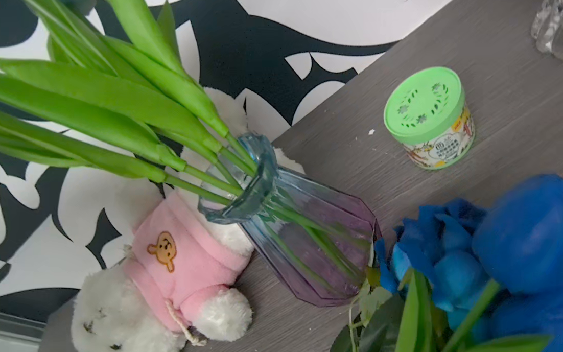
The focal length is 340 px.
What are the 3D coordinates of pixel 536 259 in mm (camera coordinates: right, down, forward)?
(92, 28, 108)

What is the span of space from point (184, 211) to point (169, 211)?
0.058ft

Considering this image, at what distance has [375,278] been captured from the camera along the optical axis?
22.0cm

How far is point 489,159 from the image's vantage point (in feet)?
0.85

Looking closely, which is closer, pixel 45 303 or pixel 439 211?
pixel 439 211

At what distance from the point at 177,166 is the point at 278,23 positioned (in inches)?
10.88

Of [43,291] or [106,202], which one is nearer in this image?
[106,202]

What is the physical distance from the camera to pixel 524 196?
0.375 ft

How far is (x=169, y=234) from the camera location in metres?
0.37

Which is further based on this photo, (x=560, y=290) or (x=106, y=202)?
(x=106, y=202)

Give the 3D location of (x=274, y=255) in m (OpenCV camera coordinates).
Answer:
(-0.003, 0.051, 0.235)

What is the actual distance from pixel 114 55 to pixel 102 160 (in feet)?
0.19

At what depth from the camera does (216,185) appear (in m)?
0.23

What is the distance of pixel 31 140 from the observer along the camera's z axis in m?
0.19

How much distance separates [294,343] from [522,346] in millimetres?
223

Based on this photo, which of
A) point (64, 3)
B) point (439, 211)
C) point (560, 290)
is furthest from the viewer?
point (64, 3)

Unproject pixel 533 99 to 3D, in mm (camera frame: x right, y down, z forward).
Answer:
(209, -59, 257)

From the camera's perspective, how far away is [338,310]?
28.6 centimetres

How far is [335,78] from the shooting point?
47.7 cm

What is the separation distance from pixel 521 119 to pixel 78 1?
31.6 centimetres

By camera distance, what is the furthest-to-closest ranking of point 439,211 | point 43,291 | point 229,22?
point 43,291
point 229,22
point 439,211

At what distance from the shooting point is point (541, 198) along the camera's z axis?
109mm

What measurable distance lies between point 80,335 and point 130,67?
273 millimetres
